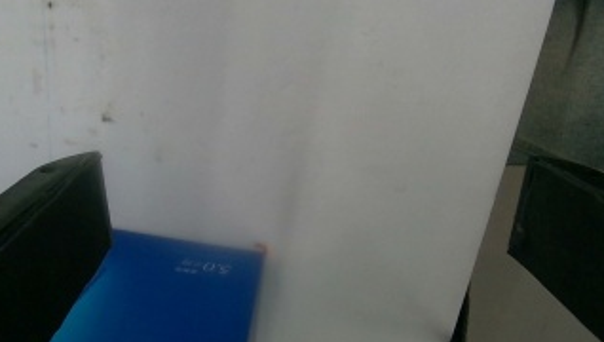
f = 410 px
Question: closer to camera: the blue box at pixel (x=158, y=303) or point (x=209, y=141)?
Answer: The blue box at pixel (x=158, y=303).

